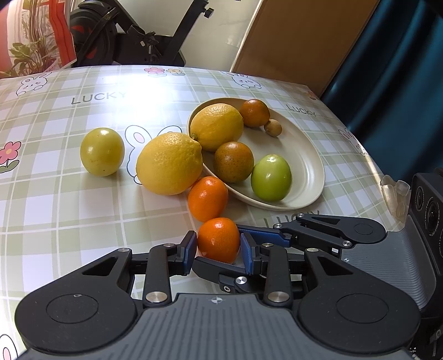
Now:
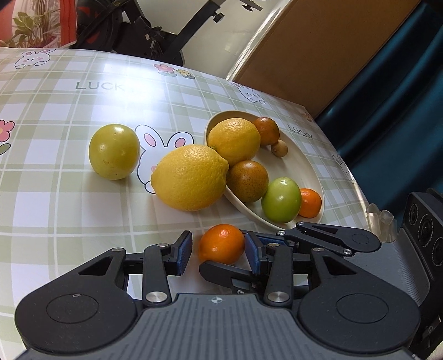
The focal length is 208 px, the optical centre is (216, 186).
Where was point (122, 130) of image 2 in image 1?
[106, 132]
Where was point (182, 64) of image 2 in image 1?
[183, 63]
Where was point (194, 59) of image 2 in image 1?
[196, 57]
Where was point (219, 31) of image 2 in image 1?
[214, 26]
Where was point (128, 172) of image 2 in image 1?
[115, 168]
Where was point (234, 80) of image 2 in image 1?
[232, 70]
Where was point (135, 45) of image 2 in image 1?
[134, 52]
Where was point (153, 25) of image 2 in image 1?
[146, 32]
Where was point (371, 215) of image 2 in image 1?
[386, 187]
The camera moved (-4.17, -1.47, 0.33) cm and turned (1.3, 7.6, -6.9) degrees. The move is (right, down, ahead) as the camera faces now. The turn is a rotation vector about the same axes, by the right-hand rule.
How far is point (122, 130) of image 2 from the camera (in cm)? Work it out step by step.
Match in image 1: (106, 132)
Lens distortion: too large to triangulate
Depth ≈ 15.1 cm
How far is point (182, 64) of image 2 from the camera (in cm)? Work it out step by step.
Match in image 1: (183, 63)
Lens distortion: too large to triangulate
Depth ≈ 89.6 cm
